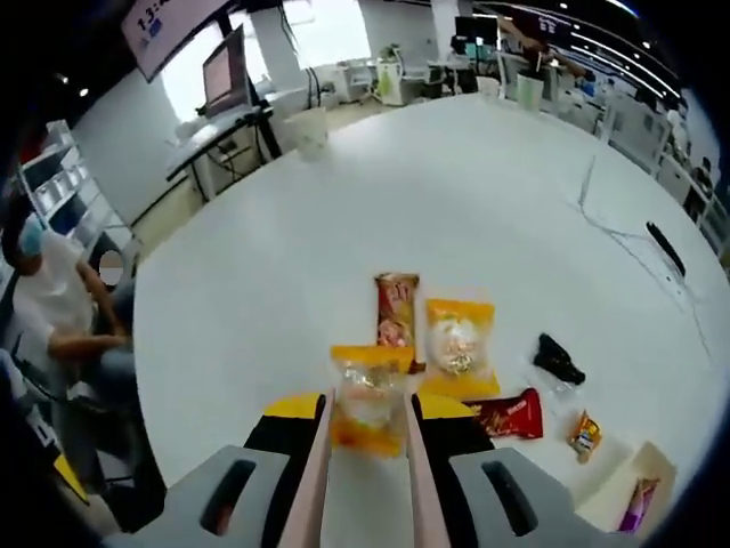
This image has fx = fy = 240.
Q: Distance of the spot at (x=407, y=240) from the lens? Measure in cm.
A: It's roughly 22.8cm from the lens.
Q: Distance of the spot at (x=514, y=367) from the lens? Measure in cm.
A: It's roughly 14.4cm from the lens.
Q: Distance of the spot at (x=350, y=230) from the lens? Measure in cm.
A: It's roughly 24.9cm from the lens.
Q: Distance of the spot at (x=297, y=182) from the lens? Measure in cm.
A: It's roughly 33.7cm from the lens.
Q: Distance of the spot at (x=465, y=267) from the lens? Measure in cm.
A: It's roughly 20.0cm from the lens.
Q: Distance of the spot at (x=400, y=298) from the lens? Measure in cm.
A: It's roughly 17.9cm from the lens.
